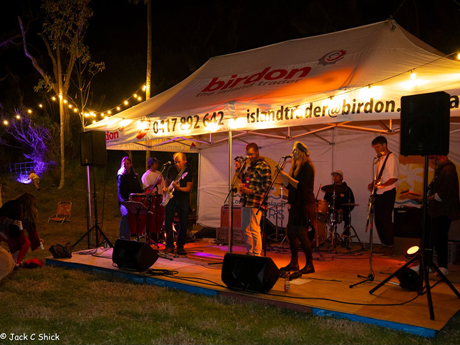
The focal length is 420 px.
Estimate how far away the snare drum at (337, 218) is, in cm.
889.1
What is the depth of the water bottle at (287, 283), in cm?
494.9
